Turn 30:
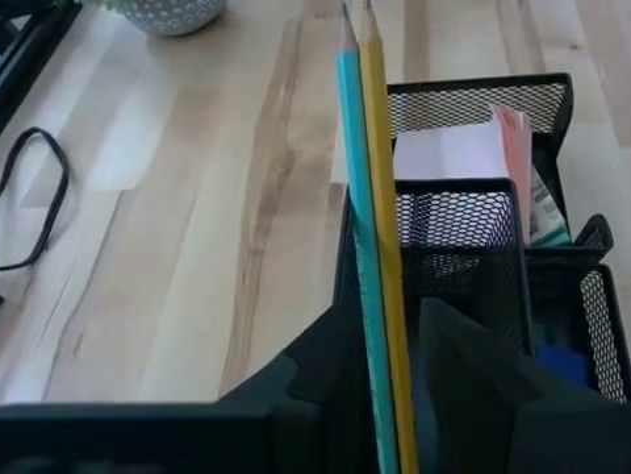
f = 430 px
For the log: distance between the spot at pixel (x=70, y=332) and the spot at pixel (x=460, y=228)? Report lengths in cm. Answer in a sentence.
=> A string stretched from the spot at pixel (x=70, y=332) to the spot at pixel (x=460, y=228) would measure 22.3 cm.
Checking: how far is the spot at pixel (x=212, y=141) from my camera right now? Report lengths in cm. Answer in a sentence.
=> In camera coordinates, the spot at pixel (x=212, y=141) has a depth of 31.0 cm.
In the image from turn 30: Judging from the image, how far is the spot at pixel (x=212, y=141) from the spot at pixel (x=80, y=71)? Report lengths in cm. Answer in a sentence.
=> The actual distance between the spot at pixel (x=212, y=141) and the spot at pixel (x=80, y=71) is close to 17.1 cm.
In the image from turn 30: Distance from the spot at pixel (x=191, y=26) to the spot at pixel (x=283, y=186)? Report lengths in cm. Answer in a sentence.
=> In the real scene, the spot at pixel (x=283, y=186) and the spot at pixel (x=191, y=26) are separated by 19.2 cm, point to point.
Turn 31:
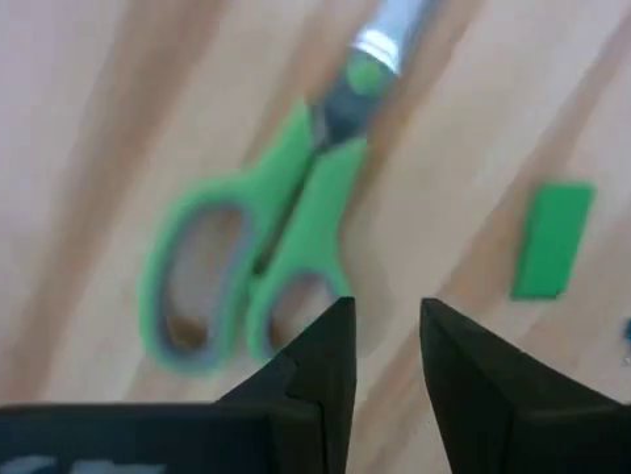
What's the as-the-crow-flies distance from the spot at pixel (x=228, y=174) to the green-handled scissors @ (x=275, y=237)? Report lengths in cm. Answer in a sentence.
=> The segment joining the spot at pixel (x=228, y=174) and the green-handled scissors @ (x=275, y=237) has a length of 2.5 cm.
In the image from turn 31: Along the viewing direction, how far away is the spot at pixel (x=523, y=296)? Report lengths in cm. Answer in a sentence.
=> The z-distance from the camera to the spot at pixel (x=523, y=296) is 16.7 cm.
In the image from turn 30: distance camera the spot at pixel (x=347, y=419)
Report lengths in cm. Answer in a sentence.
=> Looking through the camera, the spot at pixel (x=347, y=419) is about 7.5 cm away.
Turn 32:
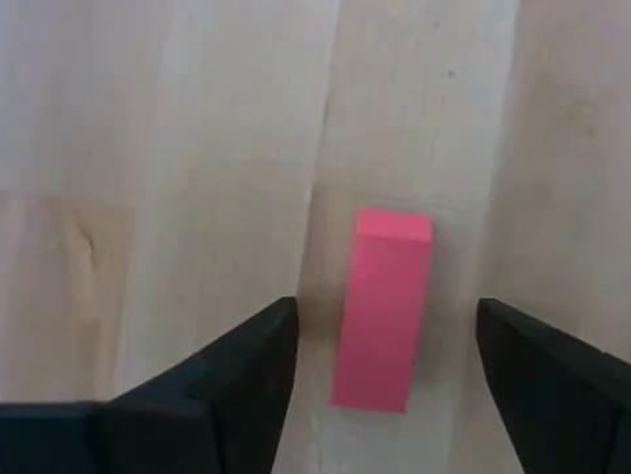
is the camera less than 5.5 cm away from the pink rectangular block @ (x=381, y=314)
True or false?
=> False.
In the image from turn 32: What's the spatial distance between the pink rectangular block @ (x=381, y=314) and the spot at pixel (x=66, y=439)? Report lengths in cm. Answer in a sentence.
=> The direct distance between the pink rectangular block @ (x=381, y=314) and the spot at pixel (x=66, y=439) works out to 7.3 cm.
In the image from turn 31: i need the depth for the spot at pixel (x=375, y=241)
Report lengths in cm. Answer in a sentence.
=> The range from the camera to the spot at pixel (x=375, y=241) is 15.4 cm.
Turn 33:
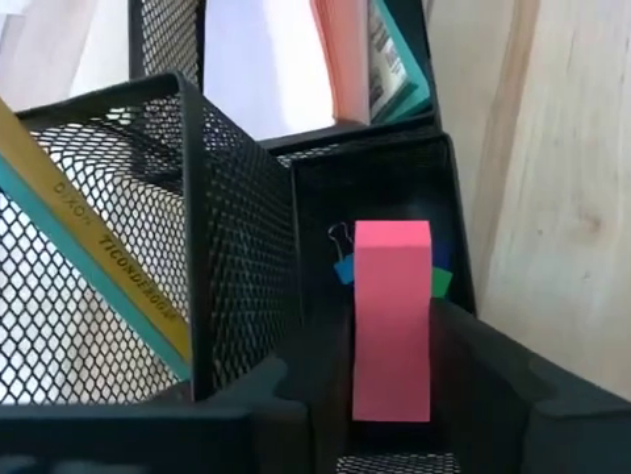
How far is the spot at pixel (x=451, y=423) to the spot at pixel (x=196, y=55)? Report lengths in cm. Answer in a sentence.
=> As the crow flies, the spot at pixel (x=451, y=423) to the spot at pixel (x=196, y=55) is 20.0 cm.
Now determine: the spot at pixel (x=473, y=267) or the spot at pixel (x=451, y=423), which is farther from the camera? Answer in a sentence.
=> Checking the spot at pixel (x=473, y=267) against the spot at pixel (x=451, y=423), the farther from the camera turns out to be the spot at pixel (x=473, y=267).
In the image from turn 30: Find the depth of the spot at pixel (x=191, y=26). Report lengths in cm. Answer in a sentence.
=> The estimated depth of the spot at pixel (x=191, y=26) from the camera is 36.9 cm.
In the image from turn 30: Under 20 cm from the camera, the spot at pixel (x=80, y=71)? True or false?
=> False.
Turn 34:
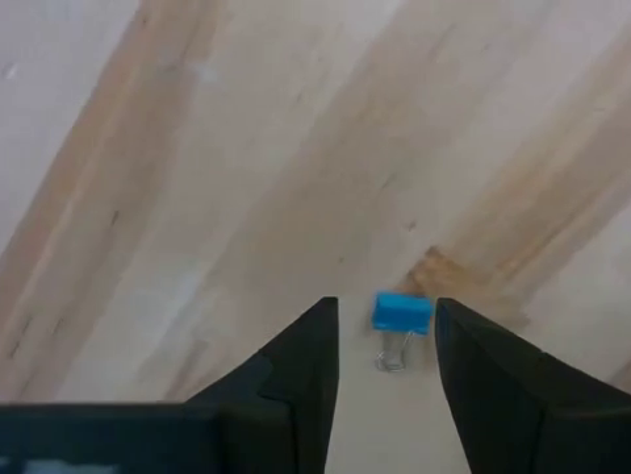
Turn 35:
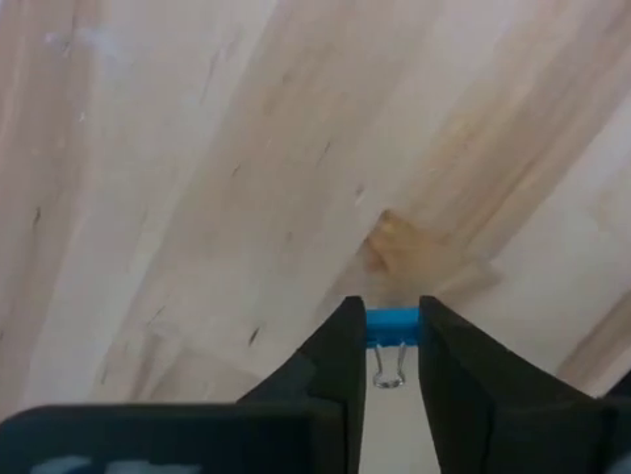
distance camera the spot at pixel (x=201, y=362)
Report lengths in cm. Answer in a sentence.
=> From the lens, the spot at pixel (x=201, y=362) is about 12.9 cm away.
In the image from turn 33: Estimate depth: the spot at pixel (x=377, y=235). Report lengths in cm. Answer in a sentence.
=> The camera depth at the spot at pixel (x=377, y=235) is 9.9 cm.
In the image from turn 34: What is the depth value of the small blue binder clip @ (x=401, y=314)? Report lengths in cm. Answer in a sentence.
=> Seen from the camera, the small blue binder clip @ (x=401, y=314) lies at a depth of 12.2 cm.
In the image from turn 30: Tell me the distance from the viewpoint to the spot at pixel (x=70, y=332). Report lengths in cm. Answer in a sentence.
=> The distance between the lens and the spot at pixel (x=70, y=332) is 25.2 cm.
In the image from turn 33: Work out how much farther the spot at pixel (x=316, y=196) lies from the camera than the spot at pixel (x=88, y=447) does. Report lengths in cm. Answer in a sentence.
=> Measured from the camera, the spot at pixel (x=316, y=196) sits behind the spot at pixel (x=88, y=447) by 14.5 cm.
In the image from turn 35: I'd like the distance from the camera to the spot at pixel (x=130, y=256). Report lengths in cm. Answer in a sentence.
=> The camera depth at the spot at pixel (x=130, y=256) is 11.4 cm.
